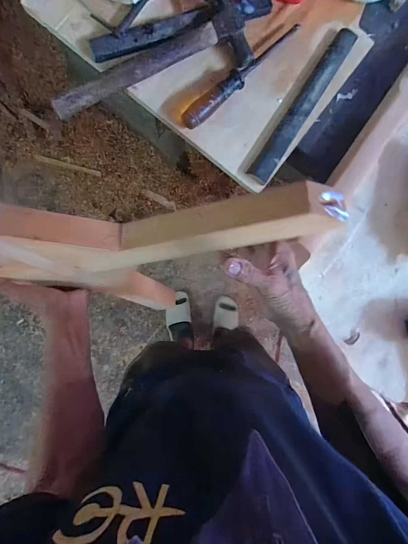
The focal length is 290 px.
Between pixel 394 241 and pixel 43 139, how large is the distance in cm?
133.1

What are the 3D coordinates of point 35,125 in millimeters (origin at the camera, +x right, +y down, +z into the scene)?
(-697, -603, 1208)

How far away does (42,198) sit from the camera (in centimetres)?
125.3

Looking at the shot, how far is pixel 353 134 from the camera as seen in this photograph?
1.698ft

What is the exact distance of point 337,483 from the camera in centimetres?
19.8

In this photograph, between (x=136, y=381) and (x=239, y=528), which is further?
(x=136, y=381)

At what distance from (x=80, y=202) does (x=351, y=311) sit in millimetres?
1172

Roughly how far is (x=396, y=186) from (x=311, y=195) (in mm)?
312

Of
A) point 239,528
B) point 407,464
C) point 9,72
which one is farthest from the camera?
point 9,72

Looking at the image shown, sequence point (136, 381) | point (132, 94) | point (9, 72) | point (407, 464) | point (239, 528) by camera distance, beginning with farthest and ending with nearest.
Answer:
point (9, 72) → point (136, 381) → point (132, 94) → point (407, 464) → point (239, 528)

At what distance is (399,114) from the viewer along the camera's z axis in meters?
0.505

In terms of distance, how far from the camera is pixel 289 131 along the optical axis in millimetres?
492

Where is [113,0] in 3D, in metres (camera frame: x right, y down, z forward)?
(-0.145, -0.433, 0.468)

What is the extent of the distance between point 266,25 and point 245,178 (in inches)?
10.89

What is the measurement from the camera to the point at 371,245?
0.519 m

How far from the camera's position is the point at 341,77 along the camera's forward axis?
519 mm

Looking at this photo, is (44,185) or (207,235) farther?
(44,185)

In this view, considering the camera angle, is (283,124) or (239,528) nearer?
(239,528)

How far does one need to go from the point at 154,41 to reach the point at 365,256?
0.501 meters

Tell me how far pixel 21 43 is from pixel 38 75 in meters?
0.114

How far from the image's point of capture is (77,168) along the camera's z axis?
125.6 cm

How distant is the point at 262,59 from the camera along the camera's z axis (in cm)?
48.5

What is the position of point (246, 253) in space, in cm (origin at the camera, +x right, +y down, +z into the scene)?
(5.9, -2.6, 40.7)
